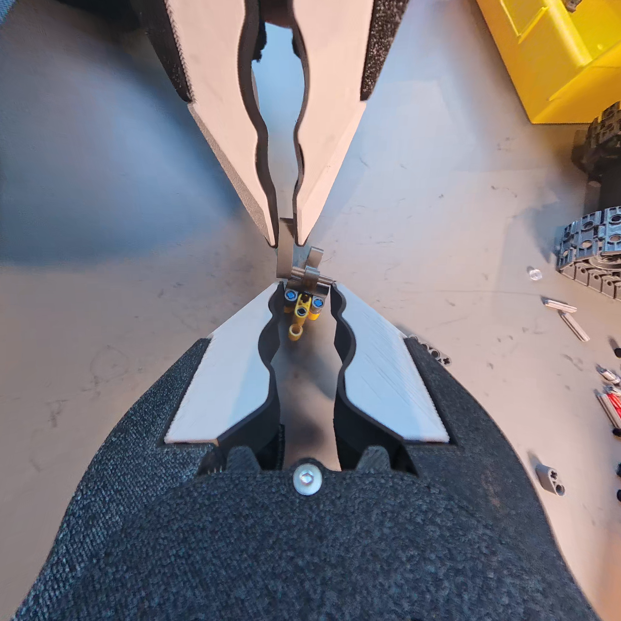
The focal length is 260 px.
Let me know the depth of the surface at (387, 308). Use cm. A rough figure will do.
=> Looks like 17 cm.
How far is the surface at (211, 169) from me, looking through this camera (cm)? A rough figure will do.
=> About 17 cm.
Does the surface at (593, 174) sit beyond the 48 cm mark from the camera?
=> no
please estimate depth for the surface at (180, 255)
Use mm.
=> It's 156 mm away.
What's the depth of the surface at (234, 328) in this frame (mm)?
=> It's about 99 mm away.
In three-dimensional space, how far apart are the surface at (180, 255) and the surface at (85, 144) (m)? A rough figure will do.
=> roughly 0.09 m
